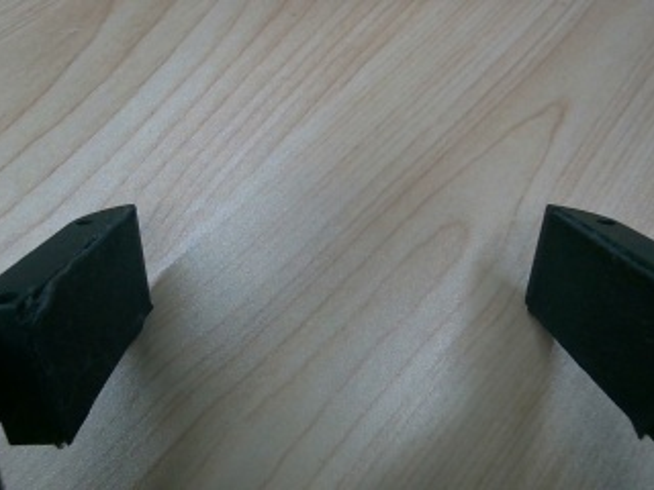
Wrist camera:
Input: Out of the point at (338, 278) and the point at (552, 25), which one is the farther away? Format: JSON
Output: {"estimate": "point at (552, 25)"}
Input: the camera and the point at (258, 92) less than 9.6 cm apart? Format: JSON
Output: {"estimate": false}
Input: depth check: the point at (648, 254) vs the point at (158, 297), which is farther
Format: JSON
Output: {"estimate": "point at (158, 297)"}
